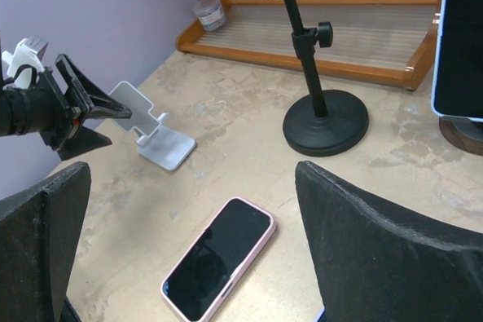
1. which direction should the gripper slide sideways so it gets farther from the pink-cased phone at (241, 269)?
left
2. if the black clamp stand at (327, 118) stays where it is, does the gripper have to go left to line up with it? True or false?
false
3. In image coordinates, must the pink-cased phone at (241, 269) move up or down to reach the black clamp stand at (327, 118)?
up
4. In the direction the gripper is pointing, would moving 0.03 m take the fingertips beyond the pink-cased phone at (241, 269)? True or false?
false
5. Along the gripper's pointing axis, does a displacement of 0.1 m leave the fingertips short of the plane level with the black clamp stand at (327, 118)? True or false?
true
